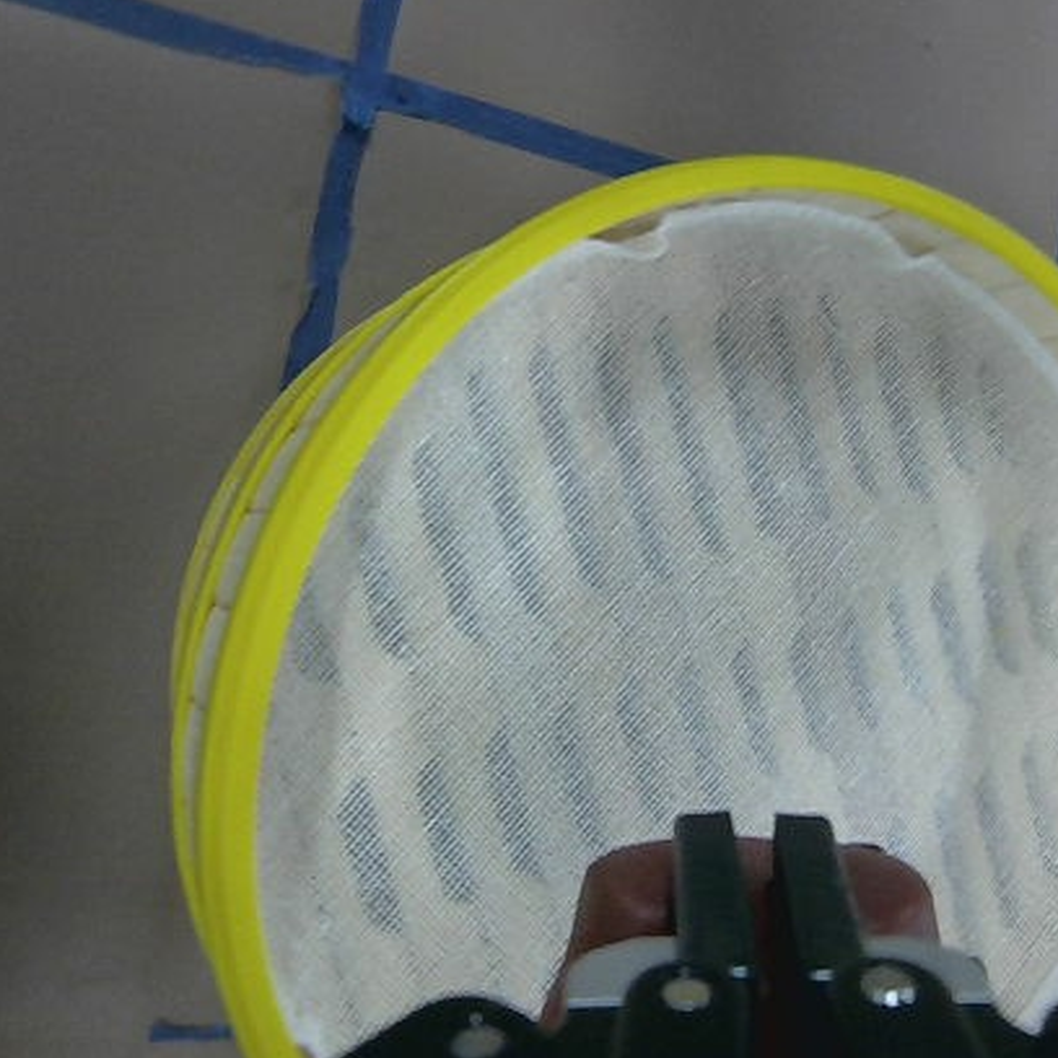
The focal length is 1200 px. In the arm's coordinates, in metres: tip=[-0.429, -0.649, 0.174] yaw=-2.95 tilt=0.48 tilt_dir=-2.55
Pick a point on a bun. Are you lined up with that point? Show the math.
Bun: at (631, 898)
Spot straight below the gripper: (526, 781)
Error right in the picture: about -0.016 m (measured parallel to the ground, though from here the point appears right of the landing spot)
Error up in the picture: about 0.001 m
Picture right, in the arm's axes = (cos(yaw), sin(yaw)) = (cos(-2.95), sin(-2.95)) = (-0.982, -0.190)
Picture up, in the arm's axes = (-sin(yaw), cos(yaw)) = (0.190, -0.982)
Move = error right * picture right + error up * picture up = -0.016 * (-0.982, -0.190) + 0.001 * (0.190, -0.982) = (0.016, 0.002) m
Goal = tip + move = (-0.429, -0.649) + (0.016, 0.002) = (-0.413, -0.647) m
Length of the move = sqrt(0.016^2 + 0.002^2) = 0.016 m
Lined up (within 0.02 m)? 0.016 < 0.02, so yes
